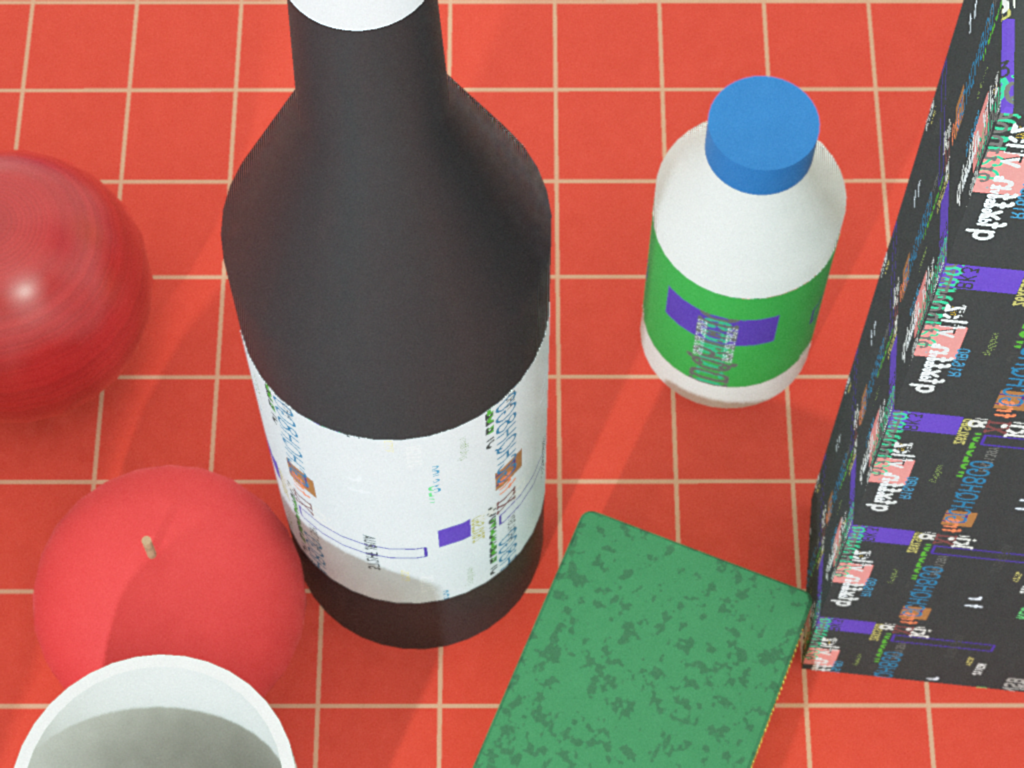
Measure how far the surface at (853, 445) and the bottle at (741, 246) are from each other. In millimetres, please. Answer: Best guess: 71 mm.
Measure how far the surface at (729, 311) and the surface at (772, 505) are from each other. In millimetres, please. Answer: Best guess: 74 mm.
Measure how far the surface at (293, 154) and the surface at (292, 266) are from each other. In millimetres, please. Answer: Best guess: 27 mm.
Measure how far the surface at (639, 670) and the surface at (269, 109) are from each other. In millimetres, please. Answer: Best guess: 243 mm.
